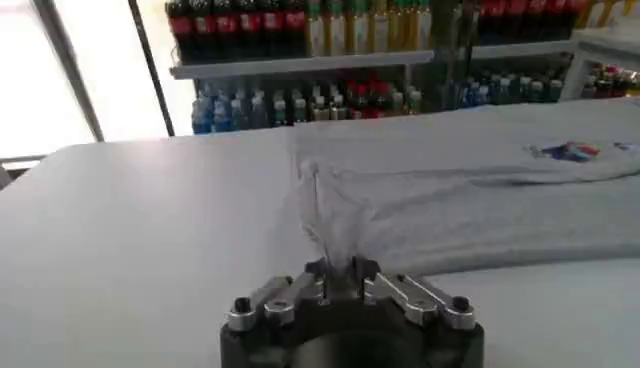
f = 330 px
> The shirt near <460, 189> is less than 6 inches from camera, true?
no
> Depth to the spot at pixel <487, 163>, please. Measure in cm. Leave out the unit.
33.9
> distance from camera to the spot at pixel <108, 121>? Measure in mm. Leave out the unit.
1800
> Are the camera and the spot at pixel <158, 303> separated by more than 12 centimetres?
yes
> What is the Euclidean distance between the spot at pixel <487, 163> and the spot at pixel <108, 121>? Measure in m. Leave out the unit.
2.012
